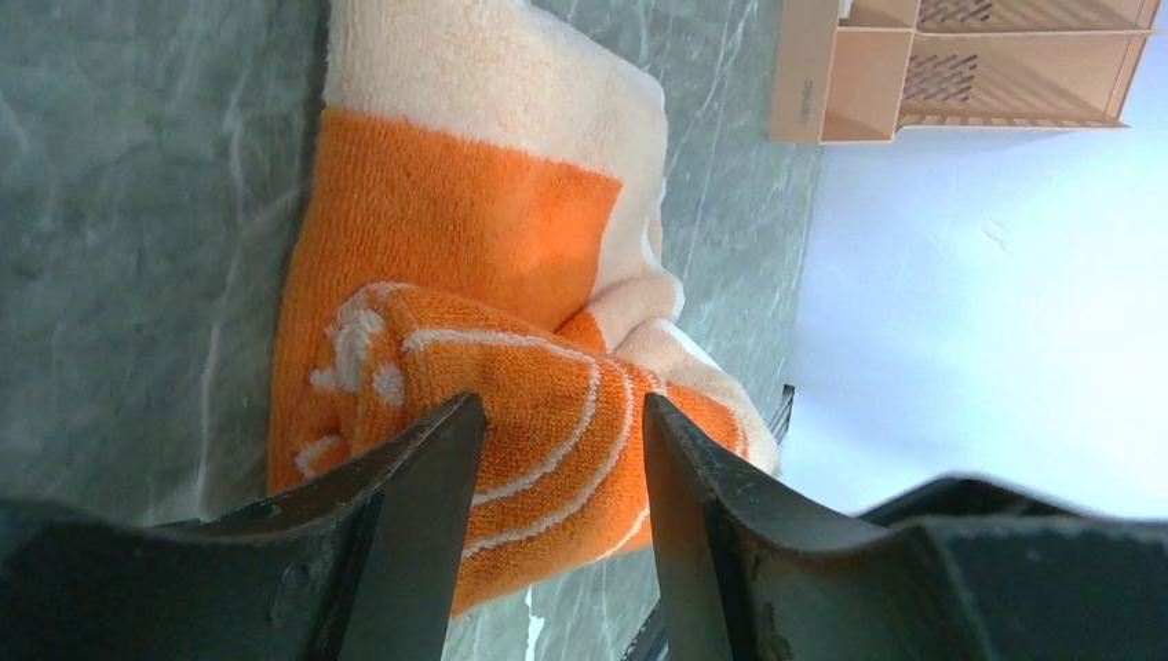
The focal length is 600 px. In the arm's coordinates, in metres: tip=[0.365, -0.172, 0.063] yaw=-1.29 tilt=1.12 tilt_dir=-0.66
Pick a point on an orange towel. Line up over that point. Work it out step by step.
Orange towel: at (480, 282)
Where the gripper would land: (557, 404)
Offset right in the picture ~ 0.018 m, after correcting for the viewing angle (in raw pixels, the point is left of the landing spot)
Offset up in the picture ~ 0.022 m
Picture right, in the arm's axes = (cos(yaw), sin(yaw)) = (cos(-1.29), sin(-1.29)) = (0.277, -0.961)
Picture up, in the arm's axes = (-sin(yaw), cos(yaw)) = (0.961, 0.277)
Move = offset right * picture right + offset up * picture up = 0.018 * (0.277, -0.961) + 0.022 * (0.961, 0.277) = (0.026, -0.011) m
Target = tip + move = (0.365, -0.172) + (0.026, -0.011) = (0.391, -0.183) m
Distance to move = sqrt(0.026**2 + (-0.011)**2) = 0.028 m
Lined up already (within 0.02 m)? 0.028 >= 0.02, so no
